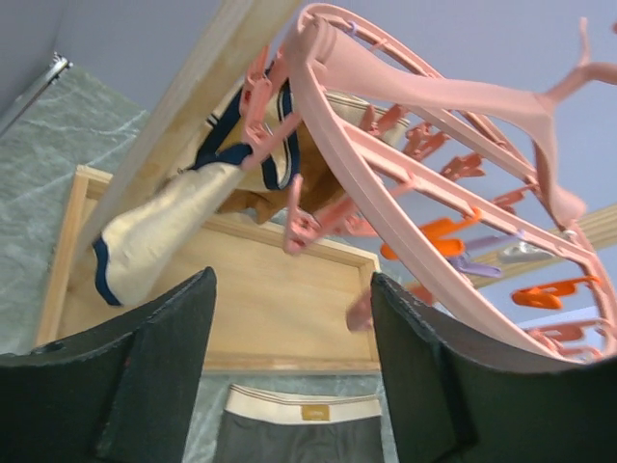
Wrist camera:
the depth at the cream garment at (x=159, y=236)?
I'd say 24.2 cm.
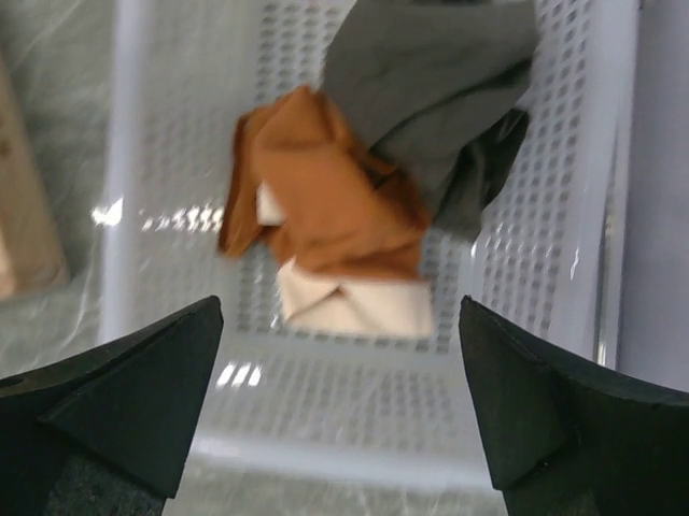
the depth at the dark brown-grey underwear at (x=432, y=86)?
I'd say 23.2 cm.
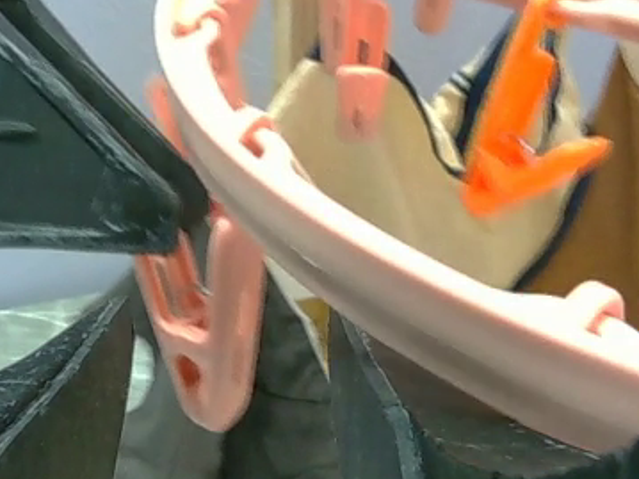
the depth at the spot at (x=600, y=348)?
I'd say 8.8 cm.
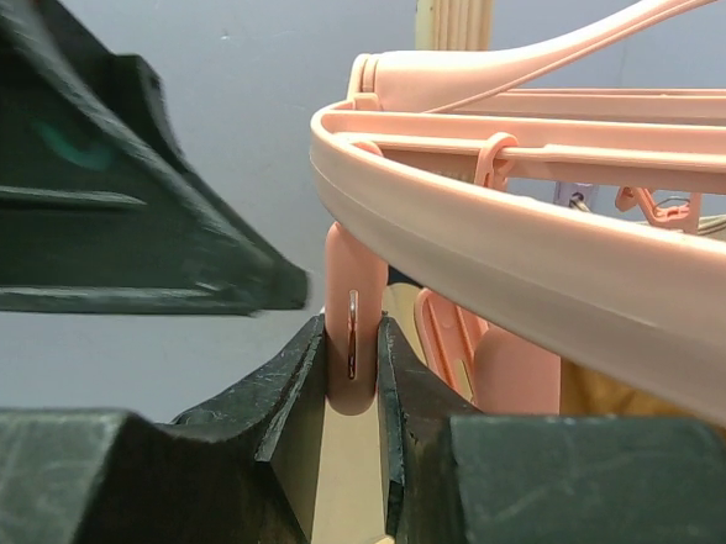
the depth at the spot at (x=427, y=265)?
I'd say 8.9 cm.
